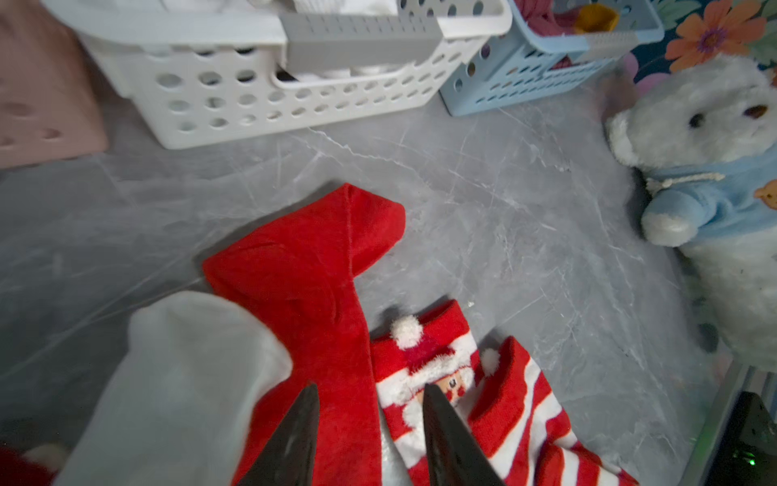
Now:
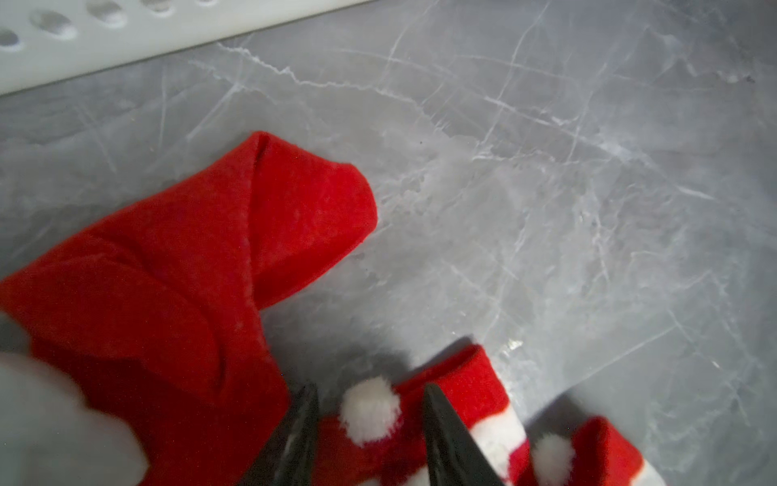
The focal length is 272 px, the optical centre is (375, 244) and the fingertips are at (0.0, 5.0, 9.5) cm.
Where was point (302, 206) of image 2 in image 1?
[376, 223]
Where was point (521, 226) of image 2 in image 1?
[470, 241]
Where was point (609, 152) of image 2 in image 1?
[509, 203]
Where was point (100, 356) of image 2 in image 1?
[283, 299]
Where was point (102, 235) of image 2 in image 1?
[268, 235]
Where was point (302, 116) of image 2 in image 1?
[356, 173]
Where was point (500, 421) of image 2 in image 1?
[466, 338]
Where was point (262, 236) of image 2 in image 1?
[352, 239]
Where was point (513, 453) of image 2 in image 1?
[472, 355]
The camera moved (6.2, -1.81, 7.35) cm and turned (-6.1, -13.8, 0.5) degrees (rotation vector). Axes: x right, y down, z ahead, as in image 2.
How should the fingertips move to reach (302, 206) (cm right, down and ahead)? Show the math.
Same point in image 1: (376, 223)
Lens distortion: small
Corrected for the turn = (376, 223) rotated by (6.1, 13.8, -0.5) degrees = (443, 192)
Disparity in x = 443 - 302 = 141 px
Pixels from centre = 443 - 375 = 68 px
Depth = (focal length * move right - pixels from centre * move ahead) / disparity = (272 * 6.2 - 68 * 7.35) / 141 = (1686.4 - 499.8) / 141 = 1186.6 / 141 = 8.4 cm
Right of the camera = (x - centre x) * depth / focal length = (302 - 375) * 8.4 / 272 = -2.3 cm
Down from the camera = (y - centre y) * depth / focal length = (206 - 244) * 8.4 / 272 = -1.2 cm
From the fingertips = (right, down, depth) - fingertips = (-2.3, -1.2, 8.4) - (0.0, 5.0, 9.5) = (-2.3, -6.2, -1.1) cm
Between the fingers? no
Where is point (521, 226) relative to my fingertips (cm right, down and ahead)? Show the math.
Same point in image 1: (470, 241)
Lens distortion: small
Corrected for the turn = (470, 241) rotated by (6.1, 13.8, -0.5) degrees = (553, 208)
Disparity in x = 553 - 521 = 32 px
Pixels from centre = 553 - 375 = 178 px
Depth = (focal length * move right - pixels from centre * move ahead) / disparity = (272 * 6.2 - 178 * 7.35) / 32 = (1686.4 - 1308.3) / 32 = 378.1 / 32 = 11.8 cm
Right of the camera = (x - centre x) * depth / focal length = (521 - 375) * 11.8 / 272 = 6.3 cm
Down from the camera = (y - centre y) * depth / focal length = (226 - 244) * 11.8 / 272 = -0.8 cm
From the fingertips = (right, down, depth) - fingertips = (6.3, -0.8, 11.8) - (0.0, 5.0, 9.5) = (6.3, -5.8, 2.3) cm
Between the fingers? no
